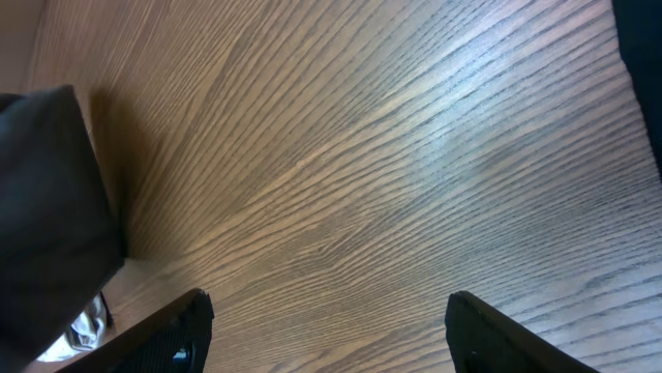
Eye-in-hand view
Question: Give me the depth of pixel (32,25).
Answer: 45.5 cm

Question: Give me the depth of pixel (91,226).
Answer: 40.3 cm

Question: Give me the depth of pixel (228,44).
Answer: 30.2 cm

